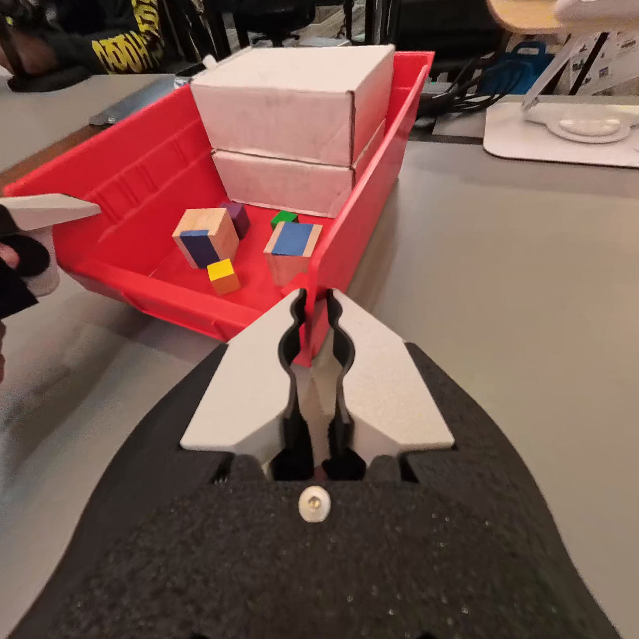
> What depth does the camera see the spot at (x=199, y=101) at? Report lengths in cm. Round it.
23 centimetres
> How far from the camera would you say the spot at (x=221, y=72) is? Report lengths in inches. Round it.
10 inches
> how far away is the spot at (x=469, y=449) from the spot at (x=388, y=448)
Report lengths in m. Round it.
0.02 metres
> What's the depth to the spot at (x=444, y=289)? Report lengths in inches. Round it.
9 inches
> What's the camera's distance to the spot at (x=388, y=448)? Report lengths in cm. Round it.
6 centimetres
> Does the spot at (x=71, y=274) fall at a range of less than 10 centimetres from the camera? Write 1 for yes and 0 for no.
0
